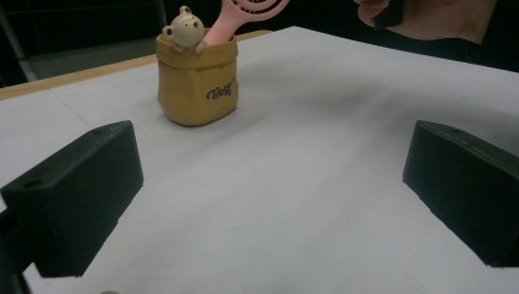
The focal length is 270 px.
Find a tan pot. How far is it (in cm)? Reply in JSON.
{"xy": [197, 76], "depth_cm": 24.0}
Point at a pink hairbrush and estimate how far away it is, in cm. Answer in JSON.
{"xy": [240, 16], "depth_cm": 26.0}
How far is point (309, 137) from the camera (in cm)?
26.2
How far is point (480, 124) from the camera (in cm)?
30.0
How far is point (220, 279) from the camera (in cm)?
14.4
